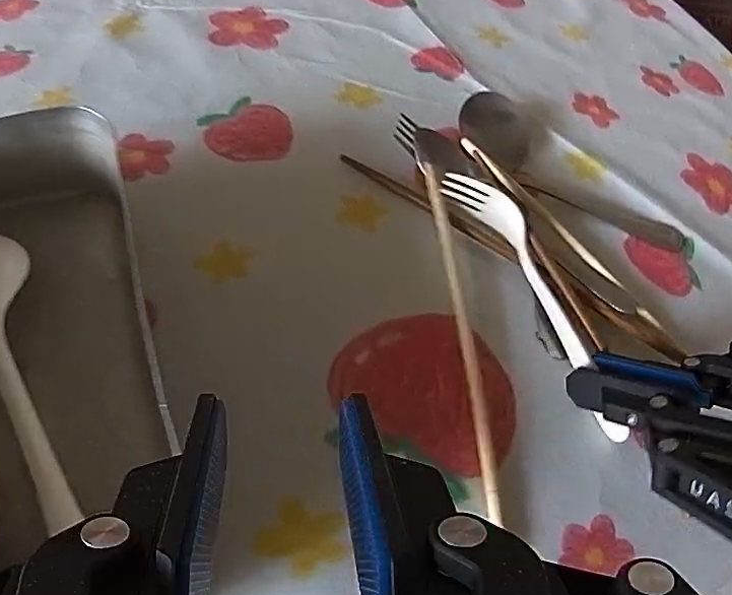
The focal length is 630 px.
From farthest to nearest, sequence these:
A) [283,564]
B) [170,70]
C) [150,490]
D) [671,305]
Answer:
[170,70] → [671,305] → [283,564] → [150,490]

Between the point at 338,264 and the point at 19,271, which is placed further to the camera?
the point at 338,264

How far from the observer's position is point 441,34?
0.413 metres

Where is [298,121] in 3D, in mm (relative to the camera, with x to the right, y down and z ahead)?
(-36, -98, 337)

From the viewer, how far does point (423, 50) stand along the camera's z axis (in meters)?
0.395

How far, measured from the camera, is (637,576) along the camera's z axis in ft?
0.242

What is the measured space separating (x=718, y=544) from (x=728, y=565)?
0.012 meters

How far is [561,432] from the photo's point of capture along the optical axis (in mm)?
255

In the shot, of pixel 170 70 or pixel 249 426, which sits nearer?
pixel 249 426

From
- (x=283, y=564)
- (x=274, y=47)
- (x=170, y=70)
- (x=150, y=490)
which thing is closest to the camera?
(x=150, y=490)

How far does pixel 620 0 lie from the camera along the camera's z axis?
509mm

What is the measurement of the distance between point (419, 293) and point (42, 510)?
7.23 inches

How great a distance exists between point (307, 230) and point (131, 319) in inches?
3.64

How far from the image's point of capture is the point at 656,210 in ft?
1.126

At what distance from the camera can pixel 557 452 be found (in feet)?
0.817

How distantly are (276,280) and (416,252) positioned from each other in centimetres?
6.9

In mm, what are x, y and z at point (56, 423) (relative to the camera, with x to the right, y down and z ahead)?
(-118, 51, 218)

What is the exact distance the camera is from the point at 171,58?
355 millimetres

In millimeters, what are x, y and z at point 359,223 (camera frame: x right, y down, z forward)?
(-3, -35, 301)

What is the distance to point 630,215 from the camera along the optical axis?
0.335 meters

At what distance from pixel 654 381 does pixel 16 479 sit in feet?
0.825

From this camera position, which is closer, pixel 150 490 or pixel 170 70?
pixel 150 490

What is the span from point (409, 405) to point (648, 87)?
33.1cm
